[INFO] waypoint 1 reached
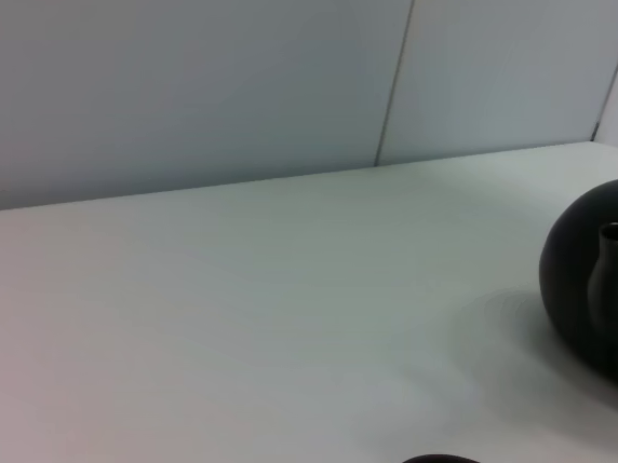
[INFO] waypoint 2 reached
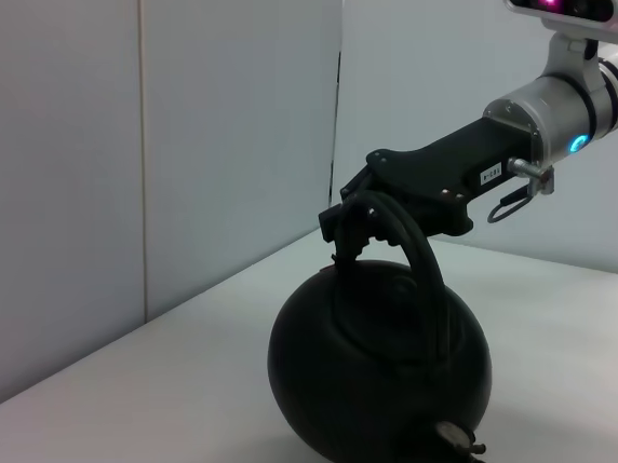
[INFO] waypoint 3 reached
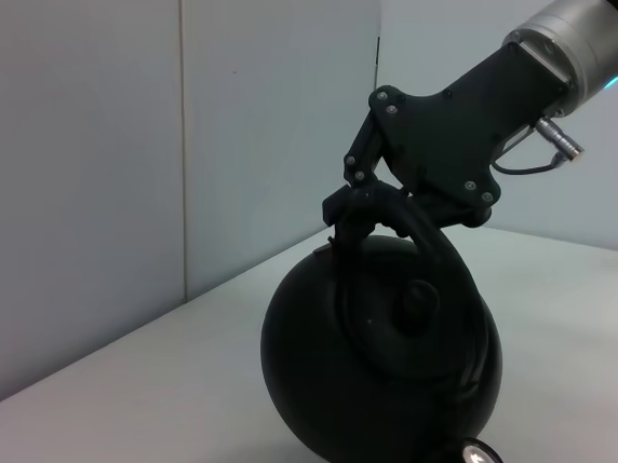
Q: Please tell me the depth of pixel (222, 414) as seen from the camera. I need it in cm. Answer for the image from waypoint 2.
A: Pixel (222, 414) is at a depth of 47.9 cm.
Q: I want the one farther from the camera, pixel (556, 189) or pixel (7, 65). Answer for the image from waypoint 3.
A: As for pixel (556, 189) and pixel (7, 65), the farther away is pixel (556, 189).
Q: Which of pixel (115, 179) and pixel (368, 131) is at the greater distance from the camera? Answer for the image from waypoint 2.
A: Of pixel (115, 179) and pixel (368, 131), the camera is farther from pixel (368, 131).
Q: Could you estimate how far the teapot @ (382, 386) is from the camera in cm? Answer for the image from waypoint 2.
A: The teapot @ (382, 386) appears at a camera distance of 32.7 cm.
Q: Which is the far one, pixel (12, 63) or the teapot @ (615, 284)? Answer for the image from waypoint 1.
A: In terms of distance to the camera, between pixel (12, 63) and the teapot @ (615, 284) the larger belongs to pixel (12, 63).
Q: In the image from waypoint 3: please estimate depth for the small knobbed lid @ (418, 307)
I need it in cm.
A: The camera sees the small knobbed lid @ (418, 307) at a depth of 30.6 cm.
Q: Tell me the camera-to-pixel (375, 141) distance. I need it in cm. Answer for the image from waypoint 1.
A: The camera sees pixel (375, 141) at a depth of 57.5 cm.
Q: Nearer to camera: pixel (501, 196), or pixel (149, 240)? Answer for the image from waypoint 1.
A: The nearer to the camera, of pixel (501, 196) and pixel (149, 240), is pixel (149, 240).
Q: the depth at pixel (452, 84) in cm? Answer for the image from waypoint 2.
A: The distance from the camera to pixel (452, 84) is 85.2 cm.
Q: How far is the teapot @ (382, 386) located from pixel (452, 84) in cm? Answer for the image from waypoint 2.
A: Pixel (452, 84) lies at a distance from the teapot @ (382, 386) of about 60.8 cm.
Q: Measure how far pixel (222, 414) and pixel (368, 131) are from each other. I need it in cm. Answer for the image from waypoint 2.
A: Straight-line distance, pixel (222, 414) to pixel (368, 131): 53.5 cm.
